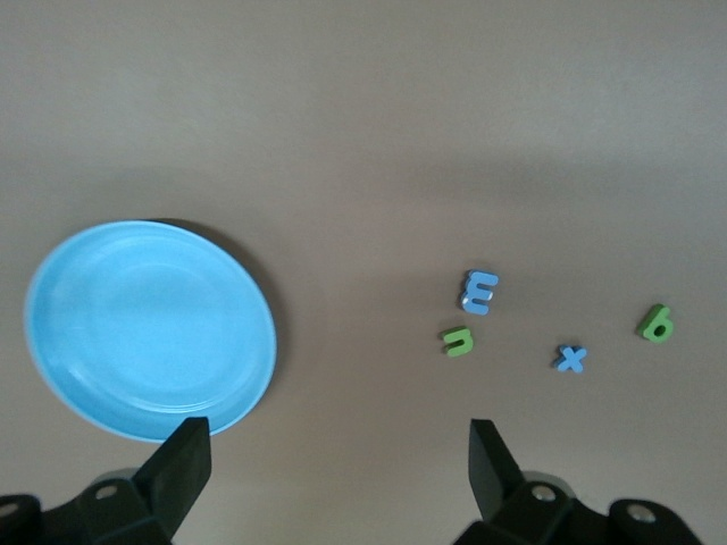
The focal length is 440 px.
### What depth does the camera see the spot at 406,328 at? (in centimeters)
It's about 39.0 cm away.

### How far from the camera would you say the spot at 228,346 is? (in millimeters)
Close to 384 mm.

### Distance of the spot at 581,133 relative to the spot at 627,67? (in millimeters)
Approximately 57 mm.

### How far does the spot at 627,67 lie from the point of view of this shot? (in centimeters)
Depth: 33.4 cm.

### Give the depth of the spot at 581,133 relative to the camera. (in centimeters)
34.6 cm from the camera.

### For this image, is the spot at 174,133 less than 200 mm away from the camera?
no

